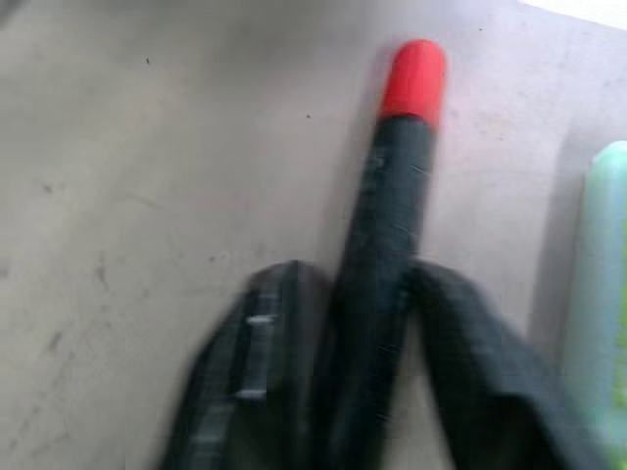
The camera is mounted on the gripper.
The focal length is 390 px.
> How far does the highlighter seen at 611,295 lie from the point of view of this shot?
Depth: 9.1 centimetres.
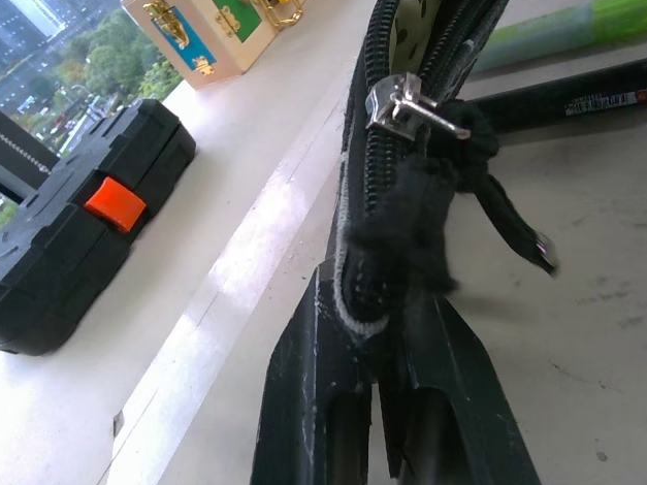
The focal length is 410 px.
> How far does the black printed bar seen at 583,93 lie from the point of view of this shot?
Depth: 15.4 centimetres.
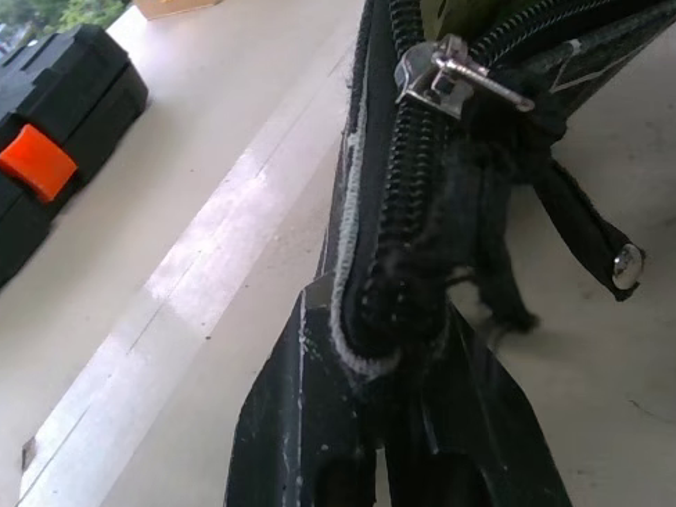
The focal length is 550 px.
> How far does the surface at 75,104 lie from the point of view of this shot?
Depth: 30.0 centimetres.
